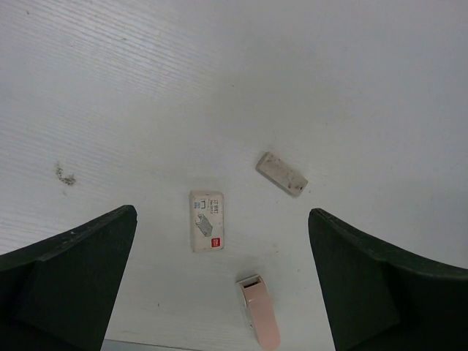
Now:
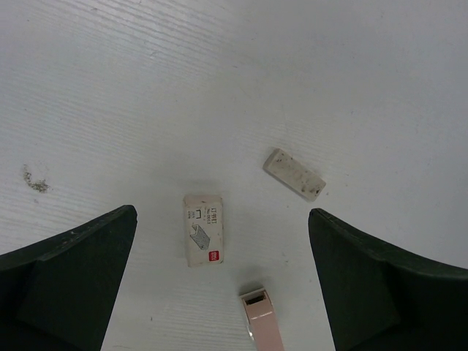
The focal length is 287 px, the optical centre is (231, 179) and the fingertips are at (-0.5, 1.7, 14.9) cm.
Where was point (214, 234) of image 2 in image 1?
[216, 223]
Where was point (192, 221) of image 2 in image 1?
[198, 210]
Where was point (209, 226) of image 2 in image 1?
[212, 215]
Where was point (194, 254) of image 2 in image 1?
[199, 240]
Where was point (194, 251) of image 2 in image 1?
[198, 237]
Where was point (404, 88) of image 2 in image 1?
[366, 107]
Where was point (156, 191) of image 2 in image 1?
[167, 186]
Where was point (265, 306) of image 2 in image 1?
[260, 289]
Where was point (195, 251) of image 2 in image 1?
[200, 238]
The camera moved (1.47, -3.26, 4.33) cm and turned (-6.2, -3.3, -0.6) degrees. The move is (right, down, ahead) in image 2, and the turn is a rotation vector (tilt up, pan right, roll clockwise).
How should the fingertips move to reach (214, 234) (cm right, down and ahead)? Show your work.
Match in image 1: (216, 223)
Lens distortion: small
With the camera's turn undone = (216, 223) rotated by (6.2, 3.3, 0.6) degrees = (232, 191)
Shift in y = 191 - 234 = -43 px
Pixels from centre = 191 - 179 = 12 px
Depth = (focal length * move down - pixels from centre * move ahead) / shift = (287 * (-3.26) - 12 * 4.33) / (-43) = (-935.62 - 51.96) / (-43) = -987.58 / (-43) = 23.0 cm
Right of the camera = (x - centre x) * depth / focal length = (214 - 231) * 23.0 / 287 = -1.4 cm
Down from the camera = (y - centre y) * depth / focal length = (234 - 179) * 23.0 / 287 = 4.4 cm
From the fingertips = (right, down, depth) - fingertips = (-1.4, 4.4, 23.0) - (-0.5, 1.7, 14.9) = (-0.9, 2.7, 8.1) cm
Between the fingers? no
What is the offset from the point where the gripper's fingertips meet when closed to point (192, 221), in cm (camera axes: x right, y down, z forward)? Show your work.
Match in image 1: (198, 210)
Lens distortion: small
With the camera's turn undone = (198, 210) rotated by (6.2, 3.3, 0.6) degrees = (215, 178)
Shift in y = 178 - 221 = -43 px
Pixels from centre = 178 - 179 = -1 px
Depth = (focal length * move down - pixels from centre * move ahead) / shift = (287 * (-3.26) - (-1) * 4.33) / (-43) = (-935.62 - (-4.33)) / (-43) = -931.29 / (-43) = 21.7 cm
Right of the camera = (x - centre x) * depth / focal length = (192 - 231) * 21.7 / 287 = -2.9 cm
Down from the camera = (y - centre y) * depth / focal length = (221 - 179) * 21.7 / 287 = 3.2 cm
From the fingertips = (right, down, depth) - fingertips = (-2.9, 3.2, 21.7) - (-0.5, 1.7, 14.9) = (-2.4, 1.5, 6.8) cm
Between the fingers? no
